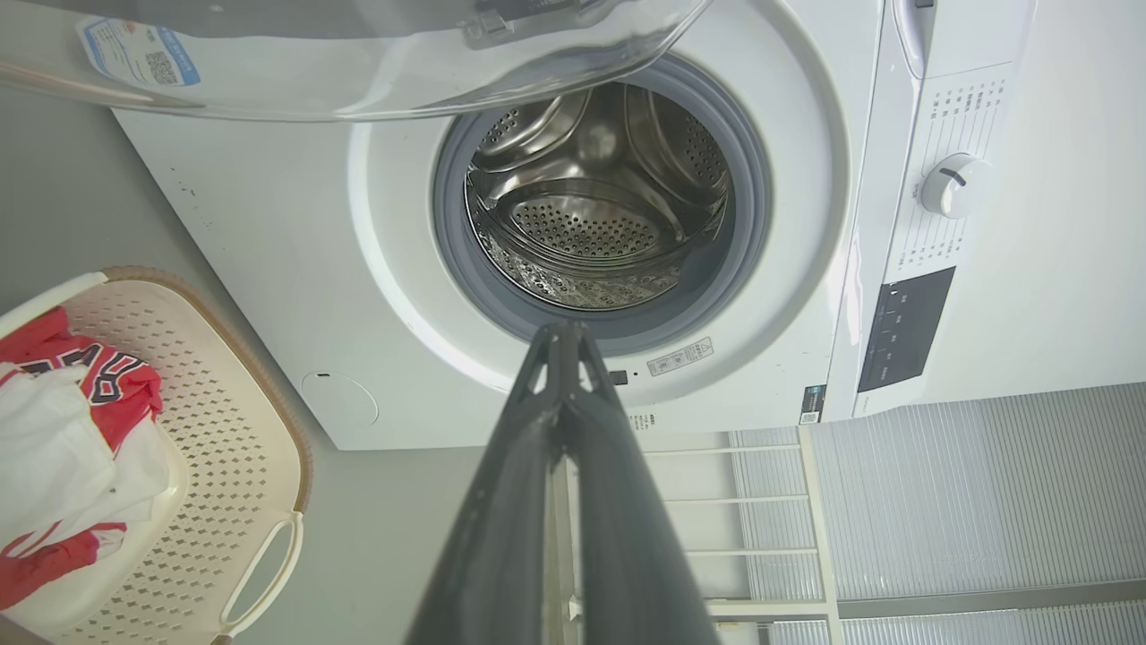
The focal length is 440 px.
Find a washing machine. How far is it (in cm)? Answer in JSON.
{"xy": [614, 229], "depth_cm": 88.2}
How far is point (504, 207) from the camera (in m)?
0.886
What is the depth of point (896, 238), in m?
0.432
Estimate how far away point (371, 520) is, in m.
0.797
